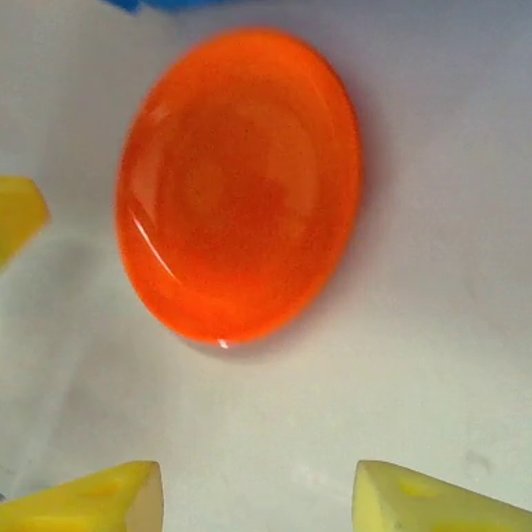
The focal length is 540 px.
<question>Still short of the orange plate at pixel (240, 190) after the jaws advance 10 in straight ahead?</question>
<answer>no</answer>
